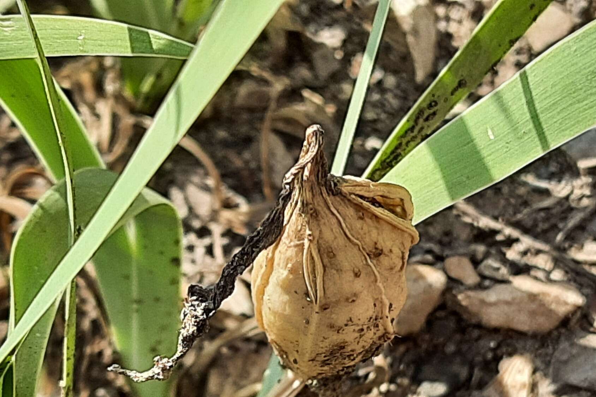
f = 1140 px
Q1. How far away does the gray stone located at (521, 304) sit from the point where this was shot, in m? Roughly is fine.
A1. Roughly 0.32 m.

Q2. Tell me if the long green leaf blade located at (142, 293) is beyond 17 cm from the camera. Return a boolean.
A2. True

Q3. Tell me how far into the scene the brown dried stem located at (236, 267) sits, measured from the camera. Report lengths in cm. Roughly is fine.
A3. Roughly 21 cm.

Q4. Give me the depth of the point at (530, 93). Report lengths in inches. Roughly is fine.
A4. Roughly 9 in.

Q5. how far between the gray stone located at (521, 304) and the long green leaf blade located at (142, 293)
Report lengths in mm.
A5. Roughly 106 mm.

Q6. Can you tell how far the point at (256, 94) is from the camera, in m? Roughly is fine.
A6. Roughly 0.38 m.

